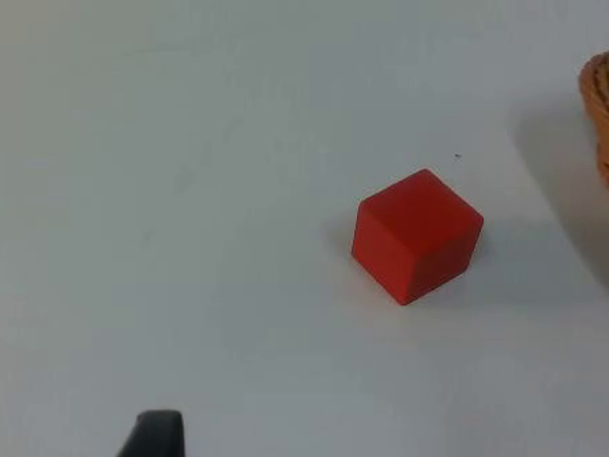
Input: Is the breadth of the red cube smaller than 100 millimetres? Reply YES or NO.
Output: YES.
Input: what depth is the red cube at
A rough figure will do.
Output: 450 millimetres.
